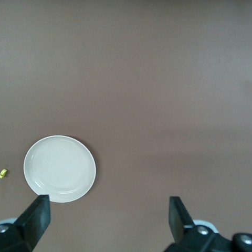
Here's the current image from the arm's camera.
What distance separates the spot at [102, 23] from the camera? I need it in centimeters.

Approximately 51.6 centimetres

depth check: the spot at [212, 241] vs the spot at [231, 46], which is farther

The spot at [231, 46]

how far apart the spot at [82, 114] and the beige plate at [60, 168]
I need it in centimeters.

Approximately 17.1 centimetres

Depth estimate for the beige plate at [60, 168], please. I need it in centimeters.

Approximately 58.0 centimetres

Could you estimate how far the spot at [214, 169] is from the camera? I need it in centimeters.

Approximately 60.5 centimetres

